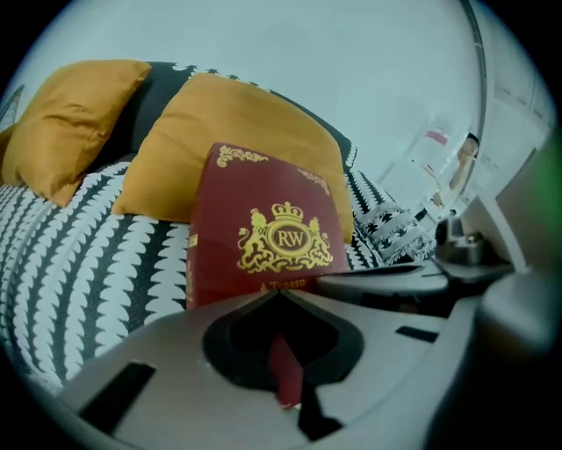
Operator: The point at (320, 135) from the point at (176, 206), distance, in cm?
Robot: roughly 34.2 centimetres
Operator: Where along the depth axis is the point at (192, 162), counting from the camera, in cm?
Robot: roughly 14.9 centimetres
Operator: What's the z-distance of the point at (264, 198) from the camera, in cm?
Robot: roughly 13.4 centimetres
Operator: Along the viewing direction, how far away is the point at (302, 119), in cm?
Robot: roughly 26.2 centimetres
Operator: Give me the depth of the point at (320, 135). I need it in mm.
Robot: roughly 289 millimetres
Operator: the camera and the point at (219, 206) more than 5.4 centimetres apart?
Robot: yep
